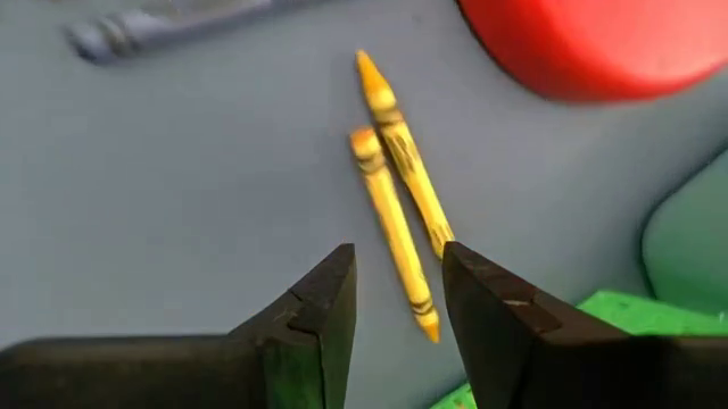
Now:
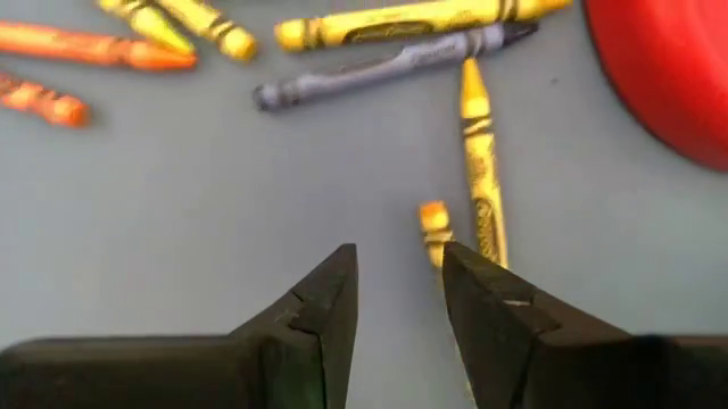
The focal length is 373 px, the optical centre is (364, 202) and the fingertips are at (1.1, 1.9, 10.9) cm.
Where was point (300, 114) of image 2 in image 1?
[141, 61]
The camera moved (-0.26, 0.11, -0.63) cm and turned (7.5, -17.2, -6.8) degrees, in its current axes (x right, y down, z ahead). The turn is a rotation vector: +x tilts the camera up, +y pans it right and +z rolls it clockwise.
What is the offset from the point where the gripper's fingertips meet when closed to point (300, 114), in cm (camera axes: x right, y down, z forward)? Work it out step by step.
Match in image 1: (141, 61)
Lens distortion: small, but the point shifts too little to triangulate reliably
Estimated depth: about 12.3 cm
Right of the camera = (x - centre x) * depth / focal length = (300 - 364) * 12.3 / 373 = -2.1 cm
Down from the camera = (y - centre y) * depth / focal length = (114 - 202) * 12.3 / 373 = -2.9 cm
Offset = (right, down, depth) - fingertips = (-2.1, -2.9, 12.3) - (1.1, 1.9, 10.9) = (-3.2, -4.8, 1.4) cm
Would closing now pinch that exact spot? no
